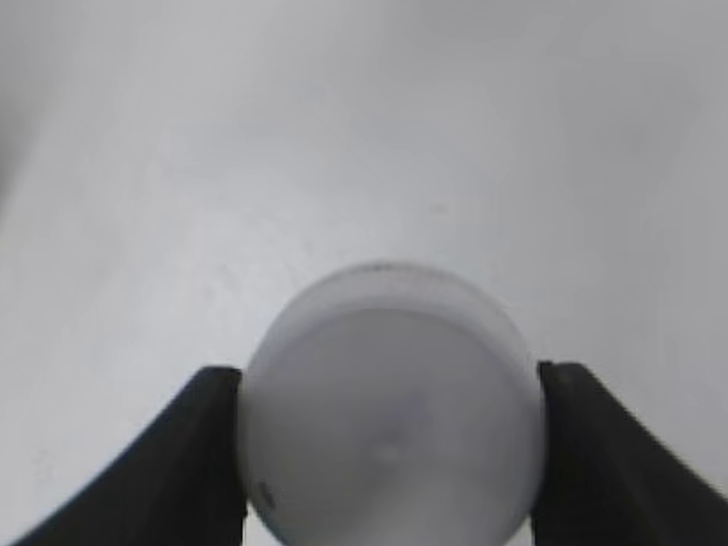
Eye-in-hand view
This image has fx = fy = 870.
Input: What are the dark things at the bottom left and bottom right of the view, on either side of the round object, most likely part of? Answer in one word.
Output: Gripper
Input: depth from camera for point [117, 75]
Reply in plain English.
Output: The camera is separated from point [117, 75] by 26.4 centimeters.
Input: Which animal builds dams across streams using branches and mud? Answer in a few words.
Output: The beaver
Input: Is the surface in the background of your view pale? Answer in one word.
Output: Yes
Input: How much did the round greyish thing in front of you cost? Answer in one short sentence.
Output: I can't tell its price from the photo.
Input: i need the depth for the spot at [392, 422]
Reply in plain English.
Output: Relative to the camera, the spot at [392, 422] sits at a depth of 10.6 centimeters.
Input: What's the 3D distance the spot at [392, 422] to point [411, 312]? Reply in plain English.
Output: The distance from the spot at [392, 422] to point [411, 312] is 1.4 centimeters.
